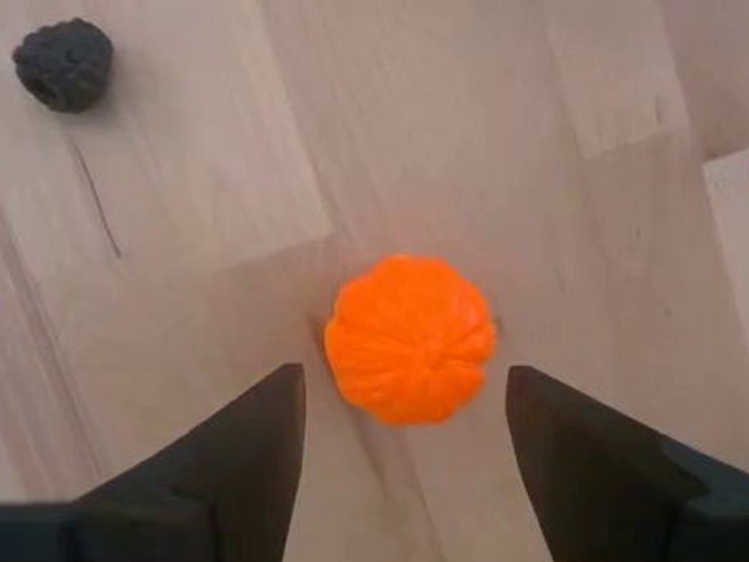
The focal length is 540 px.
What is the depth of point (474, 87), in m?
0.184
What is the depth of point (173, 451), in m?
0.066
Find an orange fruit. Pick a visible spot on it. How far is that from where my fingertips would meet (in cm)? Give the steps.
Where the fingertips would meet: pixel (418, 389), depth ≈ 10.9 cm
Orange fruit: pixel (409, 338), depth ≈ 15.1 cm
Forward = object depth - fingertip depth = 15.1 - 10.9 = 4.2 cm
Right of the fingertips ≈ 0.1 cm
Down from the fingertips ≈ -0.7 cm
Distance = √(forward² + right² + down²) = √(4.2² + 0.1² + (-0.7)²) = 4.3 cm
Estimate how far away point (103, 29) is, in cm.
16.4
